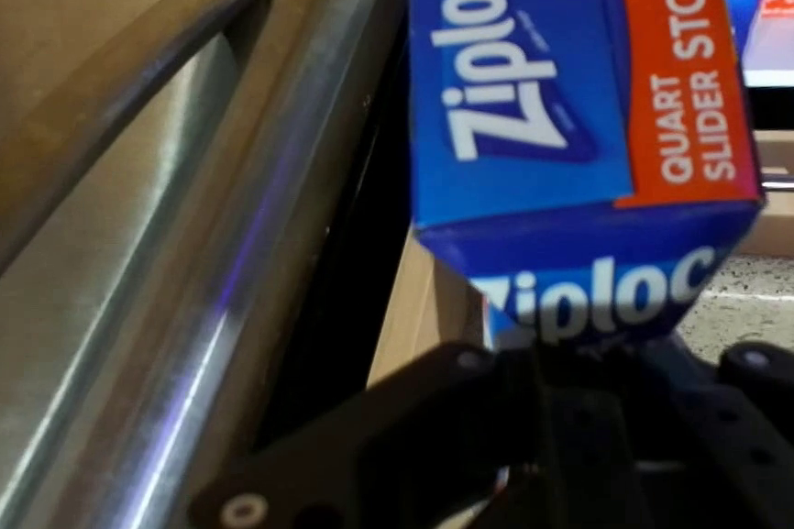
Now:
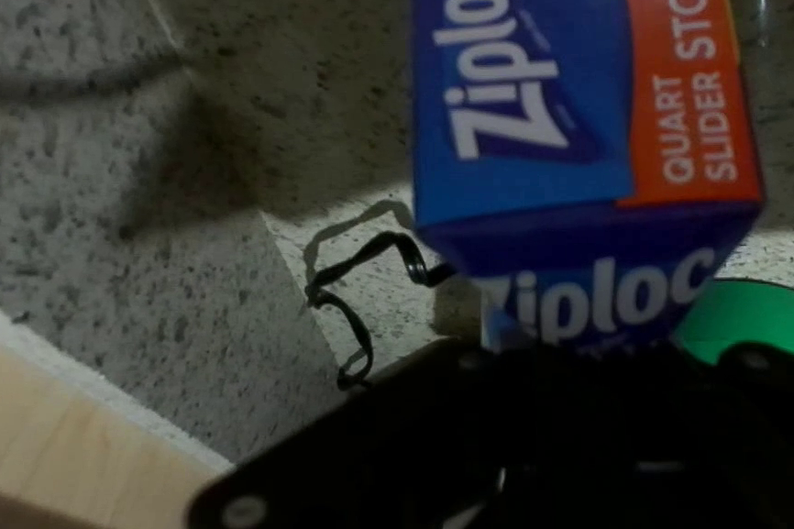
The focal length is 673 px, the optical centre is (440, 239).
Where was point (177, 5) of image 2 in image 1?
hidden
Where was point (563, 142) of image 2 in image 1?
moved
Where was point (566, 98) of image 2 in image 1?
moved
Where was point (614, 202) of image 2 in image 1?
moved
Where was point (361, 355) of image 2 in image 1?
hidden
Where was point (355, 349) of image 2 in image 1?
hidden
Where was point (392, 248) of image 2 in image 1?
hidden
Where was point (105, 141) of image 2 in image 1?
hidden
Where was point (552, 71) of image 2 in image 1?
moved
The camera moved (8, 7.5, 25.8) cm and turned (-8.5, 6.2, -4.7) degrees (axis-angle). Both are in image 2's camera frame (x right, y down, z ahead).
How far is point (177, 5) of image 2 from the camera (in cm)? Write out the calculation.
Same point in image 1: hidden, so can't triangulate
Depth ≈ 20.6 cm
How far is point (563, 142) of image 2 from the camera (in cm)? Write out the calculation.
Same point in image 1: it moved, so can't triangulate
Depth ≈ 9.7 cm
